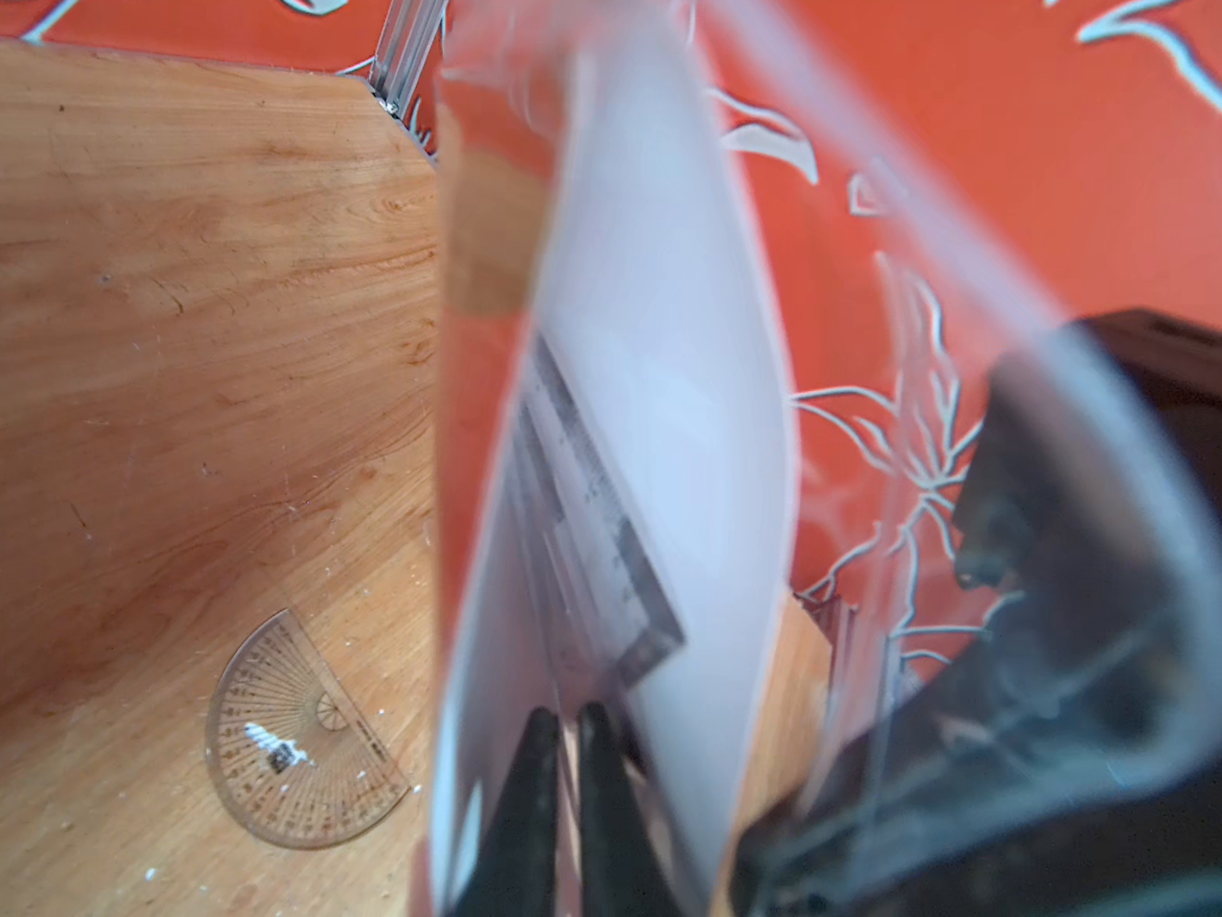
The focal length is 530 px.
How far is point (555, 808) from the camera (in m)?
0.072
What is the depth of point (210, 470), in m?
0.267
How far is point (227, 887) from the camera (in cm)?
19.5
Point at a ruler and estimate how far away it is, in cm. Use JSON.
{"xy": [309, 778], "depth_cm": 22.6}
